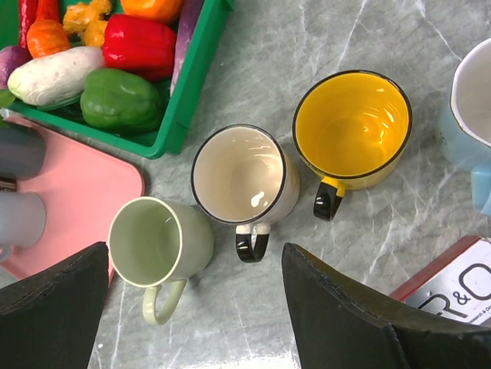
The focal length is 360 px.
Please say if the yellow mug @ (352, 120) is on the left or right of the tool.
It's right for the yellow mug @ (352, 120).
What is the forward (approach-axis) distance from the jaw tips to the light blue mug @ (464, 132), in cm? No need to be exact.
10cm.
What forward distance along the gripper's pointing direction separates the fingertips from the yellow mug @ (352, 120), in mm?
Looks like 210mm.
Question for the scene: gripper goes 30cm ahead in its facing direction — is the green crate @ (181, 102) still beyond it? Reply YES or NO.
NO
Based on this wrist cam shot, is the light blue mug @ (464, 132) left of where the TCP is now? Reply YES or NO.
NO
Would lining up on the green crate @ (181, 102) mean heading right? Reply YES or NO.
NO
